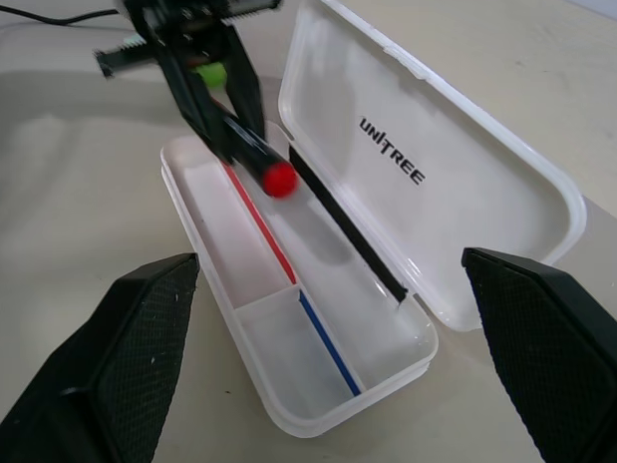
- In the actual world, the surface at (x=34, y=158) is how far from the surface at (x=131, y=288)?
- Roughly 0.250 metres
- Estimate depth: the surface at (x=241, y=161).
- Roughly 0.202 metres
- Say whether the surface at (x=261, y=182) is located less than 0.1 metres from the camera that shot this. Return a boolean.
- False
